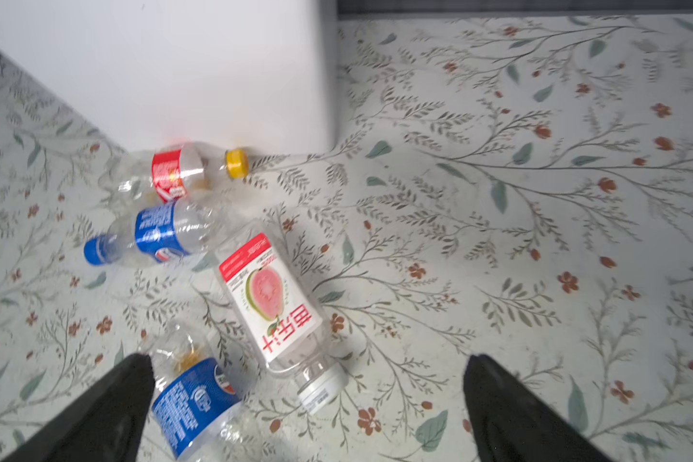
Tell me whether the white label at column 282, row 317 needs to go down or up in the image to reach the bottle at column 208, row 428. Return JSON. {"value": "down"}
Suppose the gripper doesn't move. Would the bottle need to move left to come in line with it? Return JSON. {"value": false}
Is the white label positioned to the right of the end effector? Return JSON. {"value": false}
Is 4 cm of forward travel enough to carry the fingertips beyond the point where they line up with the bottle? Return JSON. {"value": false}
